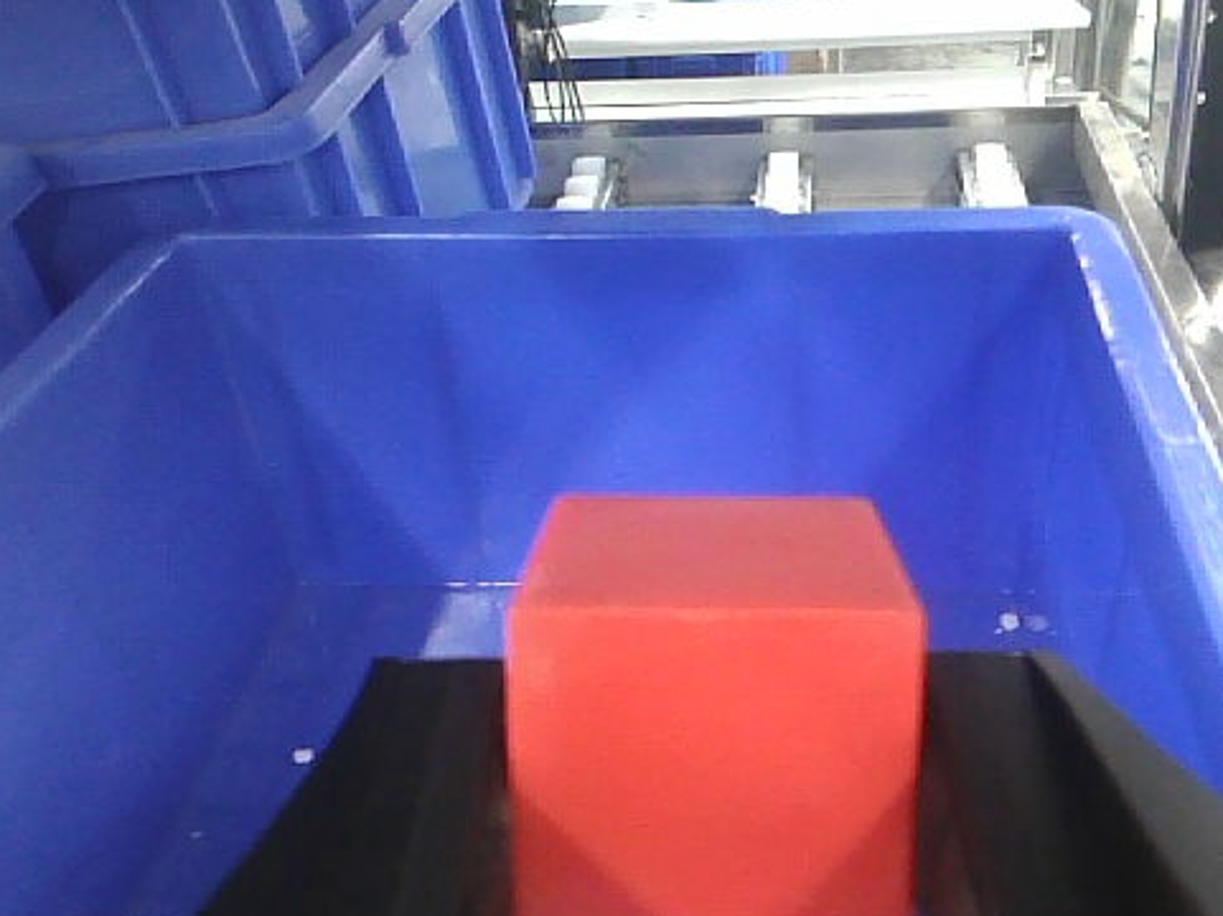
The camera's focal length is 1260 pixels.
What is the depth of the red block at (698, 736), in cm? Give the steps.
Real size: about 3.4 cm
Endpoints: (509, 736), (919, 736)
Size in the image = 919 - 509 = 410 px
Depth = focal length * real size / size in the image = 1260 * 3.4 / 410 = 10.4 cm
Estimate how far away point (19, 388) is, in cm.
39.6
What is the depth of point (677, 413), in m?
0.505
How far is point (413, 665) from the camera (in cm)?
11.0
